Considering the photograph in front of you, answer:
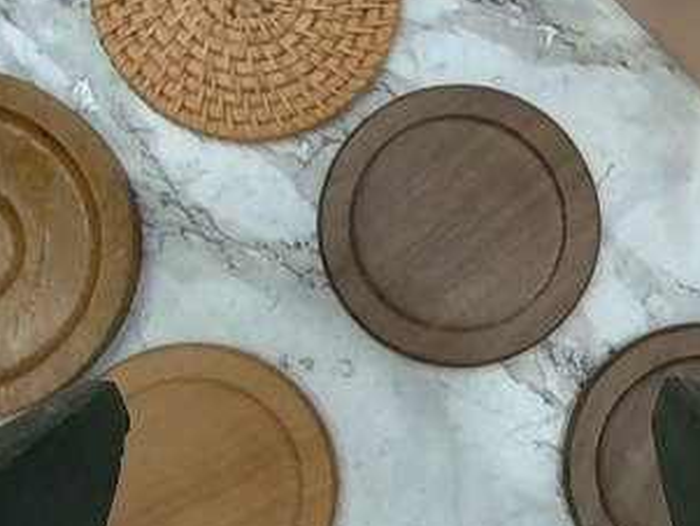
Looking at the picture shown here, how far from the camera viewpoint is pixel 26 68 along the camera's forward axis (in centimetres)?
30.4

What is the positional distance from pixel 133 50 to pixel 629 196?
0.17 meters

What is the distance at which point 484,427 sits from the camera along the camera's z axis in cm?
29.1

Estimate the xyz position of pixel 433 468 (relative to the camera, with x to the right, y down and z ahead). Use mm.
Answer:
(27, 66, 291)

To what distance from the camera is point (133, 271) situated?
292 mm

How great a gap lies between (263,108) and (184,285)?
6.2 centimetres

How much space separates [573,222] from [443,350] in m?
0.06

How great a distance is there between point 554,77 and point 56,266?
16.9cm

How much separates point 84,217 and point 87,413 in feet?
0.54

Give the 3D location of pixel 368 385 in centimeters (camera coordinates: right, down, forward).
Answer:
(0.6, 3.9, 29.3)

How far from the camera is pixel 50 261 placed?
291 millimetres

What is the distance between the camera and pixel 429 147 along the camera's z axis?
0.955ft

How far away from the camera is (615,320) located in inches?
11.47

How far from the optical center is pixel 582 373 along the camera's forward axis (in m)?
0.29

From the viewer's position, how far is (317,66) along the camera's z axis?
0.29 metres

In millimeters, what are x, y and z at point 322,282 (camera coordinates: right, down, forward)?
(-9, 6, 296)

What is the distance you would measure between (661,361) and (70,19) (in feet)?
0.72

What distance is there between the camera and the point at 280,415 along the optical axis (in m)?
0.29
